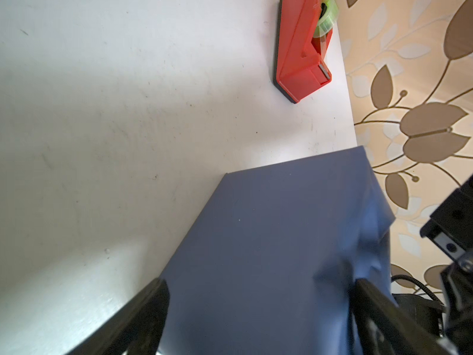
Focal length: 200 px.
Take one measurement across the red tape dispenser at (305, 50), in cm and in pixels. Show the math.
Physical size ~ 7.7 cm
Opposite edges: (275, 48), (326, 52)
Apparent size = sqrt((326 - 275)**2 + (52 - 48)**2) = 51 px
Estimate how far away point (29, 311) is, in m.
0.101
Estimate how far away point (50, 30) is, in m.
0.117
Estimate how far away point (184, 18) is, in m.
0.186
